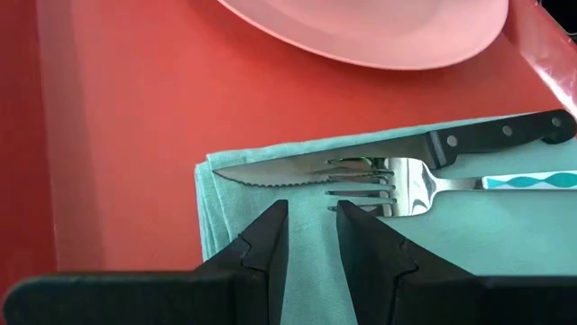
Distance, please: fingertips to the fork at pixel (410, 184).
Something like 60 millimetres.
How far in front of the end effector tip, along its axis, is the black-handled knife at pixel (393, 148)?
Approximately 43 millimetres.
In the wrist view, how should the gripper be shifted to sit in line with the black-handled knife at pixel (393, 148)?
Move the gripper 41 millimetres right and 14 millimetres up.
